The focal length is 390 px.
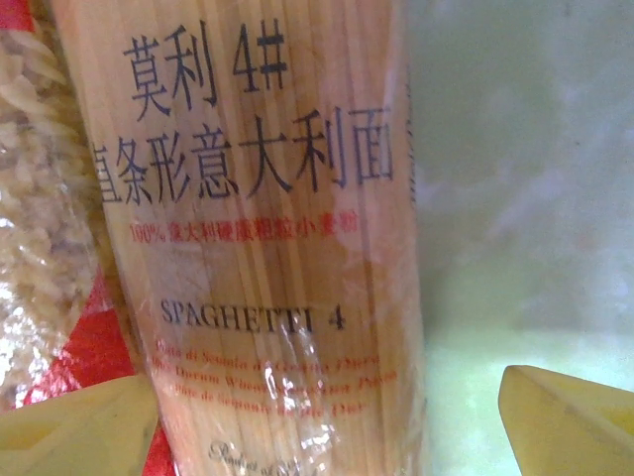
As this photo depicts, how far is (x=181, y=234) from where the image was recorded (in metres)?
0.083

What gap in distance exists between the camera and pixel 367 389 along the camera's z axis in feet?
0.278

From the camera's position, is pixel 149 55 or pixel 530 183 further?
pixel 530 183

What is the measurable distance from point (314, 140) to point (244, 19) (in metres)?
0.024

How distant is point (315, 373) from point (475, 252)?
0.055 metres

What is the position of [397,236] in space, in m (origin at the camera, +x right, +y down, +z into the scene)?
(0.016, 0.000, 0.081)

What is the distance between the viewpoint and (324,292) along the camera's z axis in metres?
0.078

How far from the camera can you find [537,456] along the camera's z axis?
3.09 inches

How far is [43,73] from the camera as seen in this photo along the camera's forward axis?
89 millimetres

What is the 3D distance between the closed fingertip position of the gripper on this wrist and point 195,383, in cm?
3.3

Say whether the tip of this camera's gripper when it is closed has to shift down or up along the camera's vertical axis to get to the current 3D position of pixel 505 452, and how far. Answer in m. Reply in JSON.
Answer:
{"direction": "down", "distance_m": 0.032}

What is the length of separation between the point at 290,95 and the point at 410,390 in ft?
0.233

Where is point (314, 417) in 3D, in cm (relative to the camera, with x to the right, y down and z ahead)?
(-0.1, 4.0, 8.7)

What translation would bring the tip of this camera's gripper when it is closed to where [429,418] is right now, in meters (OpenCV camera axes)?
(0.033, 0.020, 0.028)

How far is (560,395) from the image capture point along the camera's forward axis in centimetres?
7.3

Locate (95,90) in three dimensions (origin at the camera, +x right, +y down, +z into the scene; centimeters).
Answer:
(-4.8, -3.2, 8.2)

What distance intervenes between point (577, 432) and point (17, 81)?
0.440 ft

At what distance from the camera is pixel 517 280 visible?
106 mm

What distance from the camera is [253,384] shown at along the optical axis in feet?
0.288

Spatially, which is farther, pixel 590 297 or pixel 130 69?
pixel 590 297

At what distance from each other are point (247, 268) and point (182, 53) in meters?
0.042

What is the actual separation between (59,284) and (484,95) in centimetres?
11.6

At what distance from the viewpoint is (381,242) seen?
0.079 metres

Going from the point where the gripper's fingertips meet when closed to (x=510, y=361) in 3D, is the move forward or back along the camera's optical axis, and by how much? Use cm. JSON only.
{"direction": "forward", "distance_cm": 2.0}
